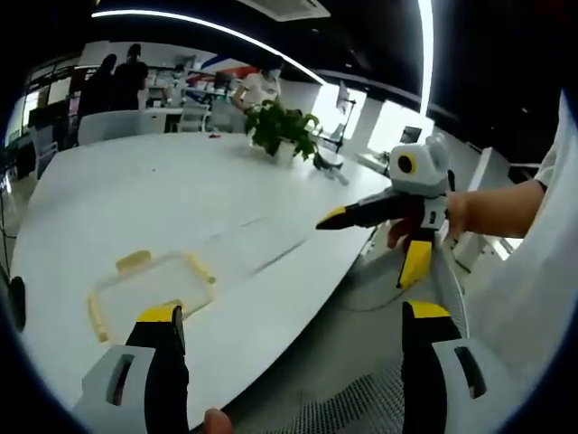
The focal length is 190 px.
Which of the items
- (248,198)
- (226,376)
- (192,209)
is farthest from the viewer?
(248,198)

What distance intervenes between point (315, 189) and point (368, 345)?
62.8 centimetres

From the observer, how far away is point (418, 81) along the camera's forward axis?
2.847 metres

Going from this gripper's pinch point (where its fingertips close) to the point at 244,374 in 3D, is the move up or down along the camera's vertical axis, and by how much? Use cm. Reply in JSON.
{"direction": "down", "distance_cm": 12.5}

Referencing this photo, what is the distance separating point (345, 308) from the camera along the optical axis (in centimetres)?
28.3

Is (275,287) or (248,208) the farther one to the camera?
(248,208)

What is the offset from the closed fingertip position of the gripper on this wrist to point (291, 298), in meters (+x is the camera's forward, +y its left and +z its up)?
(0.152, 0.001, -0.073)

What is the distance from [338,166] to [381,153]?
4162 millimetres

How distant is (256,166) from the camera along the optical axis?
2.503ft

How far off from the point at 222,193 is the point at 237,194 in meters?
0.043

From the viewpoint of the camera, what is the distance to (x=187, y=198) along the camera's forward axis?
415mm

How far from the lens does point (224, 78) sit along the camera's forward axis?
120.46 inches

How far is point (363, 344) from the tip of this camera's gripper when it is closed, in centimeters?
13.5

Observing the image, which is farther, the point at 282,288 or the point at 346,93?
the point at 346,93

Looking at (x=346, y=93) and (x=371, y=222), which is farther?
(x=346, y=93)

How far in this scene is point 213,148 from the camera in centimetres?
83.4

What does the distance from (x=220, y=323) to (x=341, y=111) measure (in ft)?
8.163

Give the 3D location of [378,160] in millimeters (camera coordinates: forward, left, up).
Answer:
(4049, -1994, 1347)

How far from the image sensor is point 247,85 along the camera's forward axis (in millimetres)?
1327

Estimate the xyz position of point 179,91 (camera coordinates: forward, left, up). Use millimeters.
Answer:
(3108, 2634, 2900)

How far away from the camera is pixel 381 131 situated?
461.8 centimetres

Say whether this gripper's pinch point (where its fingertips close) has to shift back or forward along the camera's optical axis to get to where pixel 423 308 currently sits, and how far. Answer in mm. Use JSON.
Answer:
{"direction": "back", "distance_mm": 53}

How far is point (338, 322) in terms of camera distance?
0.836 ft

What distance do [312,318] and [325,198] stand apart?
49.6 centimetres

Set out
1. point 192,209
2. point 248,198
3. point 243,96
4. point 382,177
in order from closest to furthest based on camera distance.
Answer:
point 192,209 < point 248,198 < point 243,96 < point 382,177

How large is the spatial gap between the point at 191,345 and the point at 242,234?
0.241m

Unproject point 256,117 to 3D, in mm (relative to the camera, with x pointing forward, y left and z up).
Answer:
(765, 165, 446)
